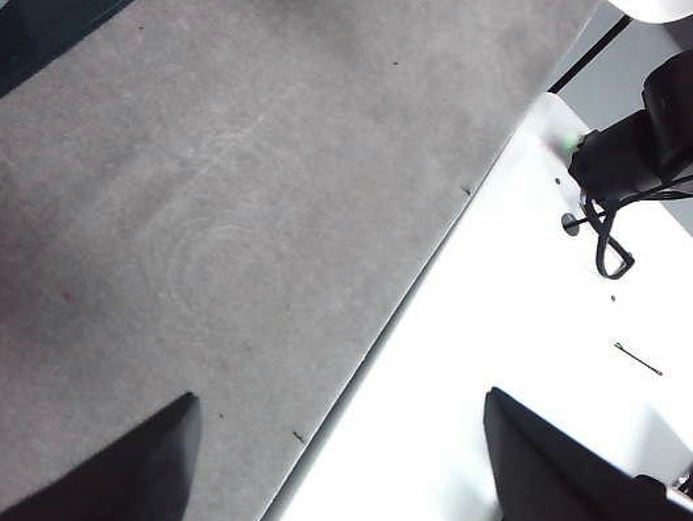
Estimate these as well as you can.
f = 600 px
(1) How far is the spot at pixel [656, 116] from me, looking through this camera, in mm?
Solution: around 404 mm
(2) Identify the one closer to the camera: the spot at pixel [655, 215] or the spot at pixel [455, 464].
Solution: the spot at pixel [455, 464]
(3) What's the extra depth of the spot at pixel [115, 257] beyond the spot at pixel [120, 508], in mm?
Solution: around 222 mm
(4) From where this photo was taken, how far away is the spot at pixel [580, 203], in mm?
Solution: around 496 mm
(5) What's the camera depth reading for the spot at pixel [253, 70], in mm?
Solution: around 381 mm
